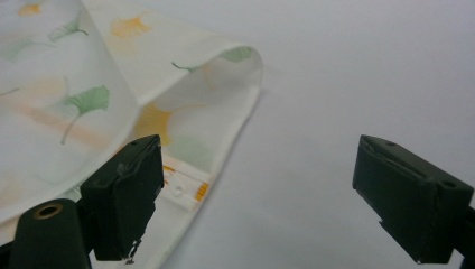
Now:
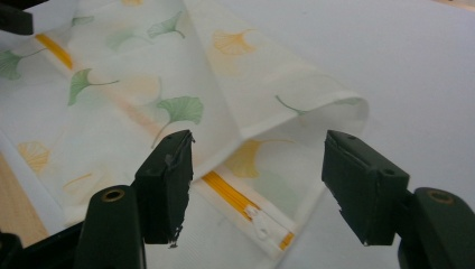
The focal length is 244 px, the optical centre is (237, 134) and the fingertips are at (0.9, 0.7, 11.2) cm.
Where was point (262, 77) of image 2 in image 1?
[159, 50]
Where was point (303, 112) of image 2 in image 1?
[193, 69]
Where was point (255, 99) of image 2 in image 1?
[152, 69]
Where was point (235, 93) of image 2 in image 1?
[133, 69]
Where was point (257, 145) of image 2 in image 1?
[167, 115]
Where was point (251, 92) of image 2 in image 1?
[148, 64]
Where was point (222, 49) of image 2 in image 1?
[120, 34]
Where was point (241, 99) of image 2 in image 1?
[138, 72]
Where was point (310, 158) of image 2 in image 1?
[220, 115]
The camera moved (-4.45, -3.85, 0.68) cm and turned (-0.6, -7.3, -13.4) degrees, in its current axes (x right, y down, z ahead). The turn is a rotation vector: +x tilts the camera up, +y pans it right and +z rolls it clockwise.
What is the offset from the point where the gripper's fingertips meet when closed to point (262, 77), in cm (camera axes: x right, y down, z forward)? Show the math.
In image 1: (159, 50)
Lens distortion: small
With the camera's turn undone = (159, 50) rotated by (0.6, 7.3, 13.4) degrees = (213, 38)
Shift in x = 213 - 262 = -49 px
Pixels from centre = 213 - 237 = -24 px
Depth = (focal length · move right - pixels from centre · move ahead) / shift = (244 · (-4.45) - (-24) · 0.68) / (-49) = (-1085.8 - (-16.32)) / (-49) = -1069.48 / (-49) = 21.8 cm
Right of the camera = (x - centre x) · depth / focal length = (262 - 237) · 21.8 / 244 = 2.2 cm
Down from the camera = (y - centre y) · depth / focal length = (77 - 134) · 21.8 / 244 = -5.1 cm
Offset = (right, down, depth) - fingertips = (2.2, -5.1, 21.8) - (0.9, 0.7, 11.2) = (1.3, -5.8, 10.6) cm
If I closed now, would that point be between the fingertips? no
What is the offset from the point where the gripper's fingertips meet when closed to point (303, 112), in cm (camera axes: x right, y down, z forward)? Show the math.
In image 1: (193, 69)
Lens distortion: small
With the camera's turn undone = (193, 69) rotated by (0.6, 7.3, 13.4) degrees = (241, 62)
Shift in x = 241 - 303 = -62 px
Pixels from centre = 241 - 237 = 4 px
Depth = (focal length · move right - pixels from centre · move ahead) / shift = (244 · (-4.45) - 4 · 0.68) / (-62) = (-1085.8 - 2.72) / (-62) = -1088.52 / (-62) = 17.6 cm
Right of the camera = (x - centre x) · depth / focal length = (303 - 237) · 17.6 / 244 = 4.8 cm
Down from the camera = (y - centre y) · depth / focal length = (112 - 134) · 17.6 / 244 = -1.6 cm
Offset = (right, down, depth) - fingertips = (4.8, -1.6, 17.6) - (0.9, 0.7, 11.2) = (3.9, -2.3, 6.4) cm
If I closed now, would that point be between the fingertips? no
